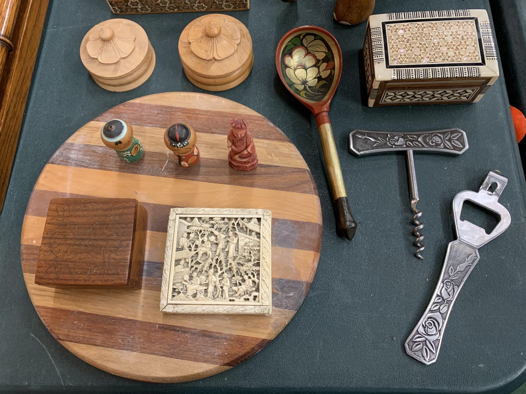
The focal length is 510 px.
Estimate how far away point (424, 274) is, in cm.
40.9
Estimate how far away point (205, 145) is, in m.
0.421
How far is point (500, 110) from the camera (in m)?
0.458
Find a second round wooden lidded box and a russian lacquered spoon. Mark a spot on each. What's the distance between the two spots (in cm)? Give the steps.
Second round wooden lidded box: at (216, 52), depth ≈ 43.1 cm
Russian lacquered spoon: at (316, 93), depth ≈ 44.8 cm
Offset across the image ≈ 9.2 cm
Depth offset = 44.8 − 43.1 = 1.7 cm
Total distance = √(offset across the image² + depth offset²) = √(9.2² + 1.7²) = 9.4 cm
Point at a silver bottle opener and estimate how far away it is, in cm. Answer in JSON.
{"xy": [457, 267], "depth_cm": 40.2}
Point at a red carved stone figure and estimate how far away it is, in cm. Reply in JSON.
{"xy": [241, 147], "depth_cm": 38.1}
